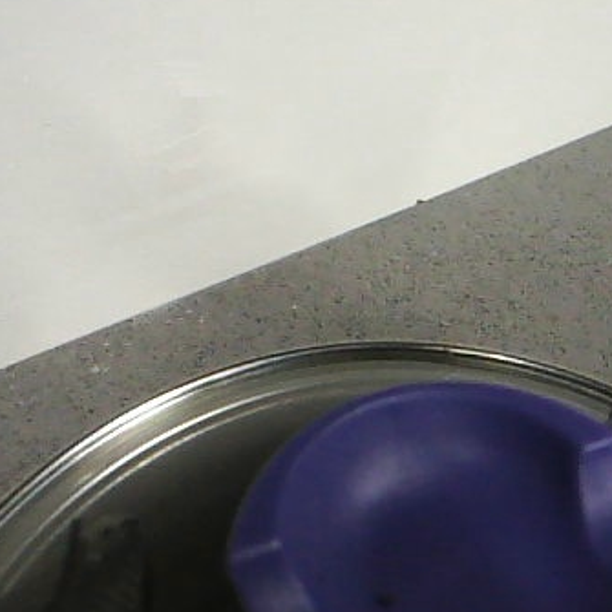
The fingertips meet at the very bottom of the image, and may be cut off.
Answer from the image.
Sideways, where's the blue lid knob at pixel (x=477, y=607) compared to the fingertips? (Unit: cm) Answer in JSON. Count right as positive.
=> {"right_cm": 0.6}
